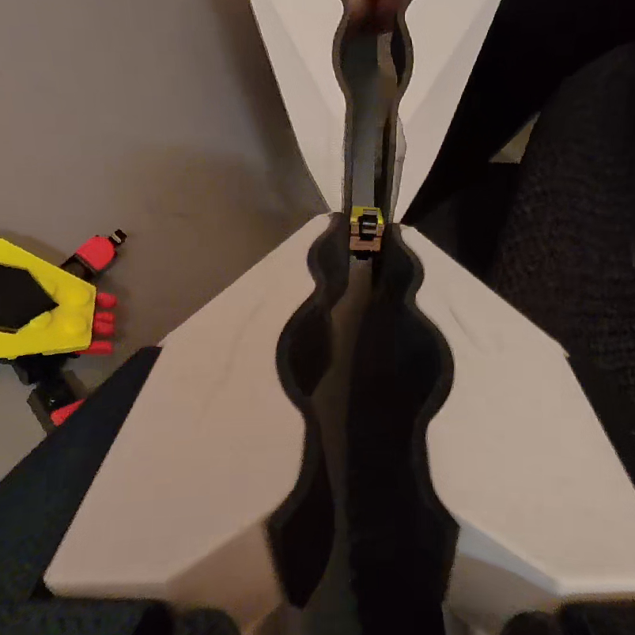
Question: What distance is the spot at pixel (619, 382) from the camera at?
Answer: Somewhere near 17.8 centimeters.

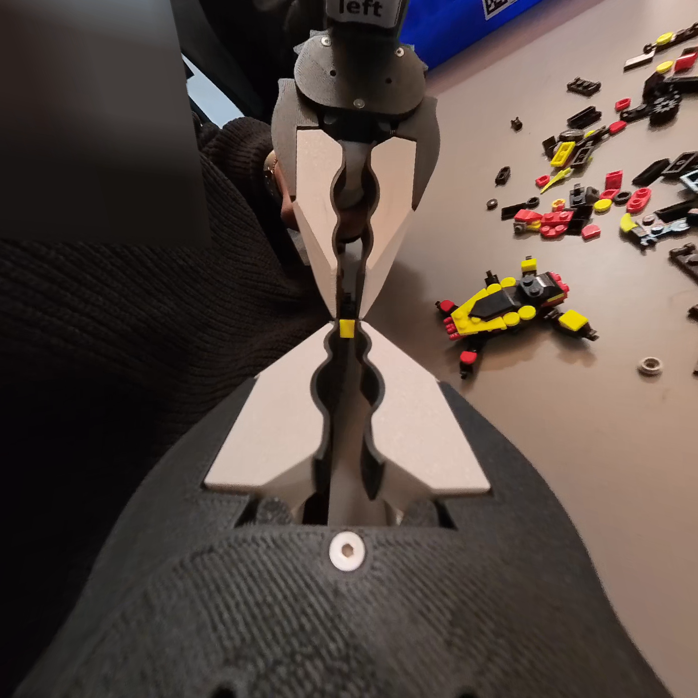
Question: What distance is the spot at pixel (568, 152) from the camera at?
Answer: Somewhere near 21.0 centimeters.

